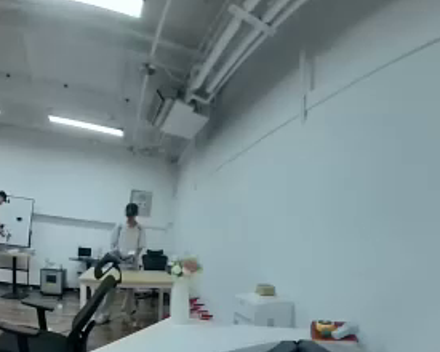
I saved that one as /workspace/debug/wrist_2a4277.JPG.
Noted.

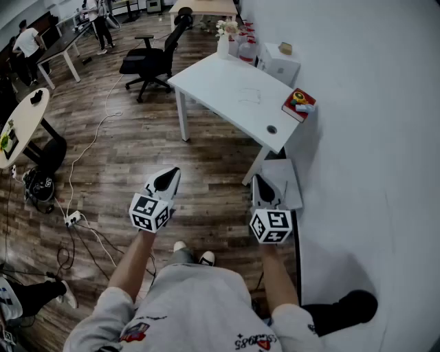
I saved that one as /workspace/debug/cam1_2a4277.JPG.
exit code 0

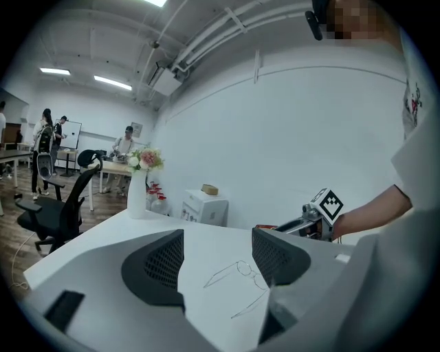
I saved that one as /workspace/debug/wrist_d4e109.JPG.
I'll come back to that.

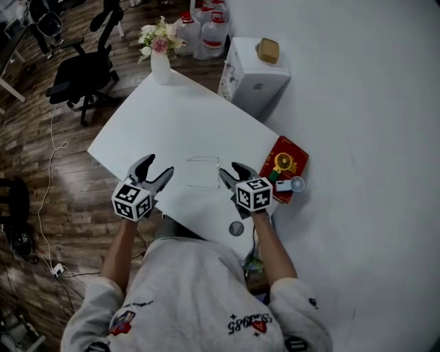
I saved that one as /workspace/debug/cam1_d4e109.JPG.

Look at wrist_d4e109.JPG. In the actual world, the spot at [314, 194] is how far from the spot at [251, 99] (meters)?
1.02
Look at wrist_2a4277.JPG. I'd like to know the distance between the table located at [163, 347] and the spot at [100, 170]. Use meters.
5.41
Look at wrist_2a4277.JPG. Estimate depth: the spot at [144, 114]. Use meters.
4.57
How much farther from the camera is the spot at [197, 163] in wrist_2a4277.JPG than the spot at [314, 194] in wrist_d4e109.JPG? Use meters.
3.88
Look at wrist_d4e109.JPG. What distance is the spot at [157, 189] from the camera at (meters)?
1.73
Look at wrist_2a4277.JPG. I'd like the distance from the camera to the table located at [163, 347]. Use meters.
0.82
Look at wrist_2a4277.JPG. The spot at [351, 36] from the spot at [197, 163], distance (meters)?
3.28
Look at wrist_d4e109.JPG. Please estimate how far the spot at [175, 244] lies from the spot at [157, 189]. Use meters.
2.00
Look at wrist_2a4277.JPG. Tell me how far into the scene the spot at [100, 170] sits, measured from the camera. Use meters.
5.58
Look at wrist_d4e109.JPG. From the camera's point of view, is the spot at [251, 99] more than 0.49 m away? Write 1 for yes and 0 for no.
1
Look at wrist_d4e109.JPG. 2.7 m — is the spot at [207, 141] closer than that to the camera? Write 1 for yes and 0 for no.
1
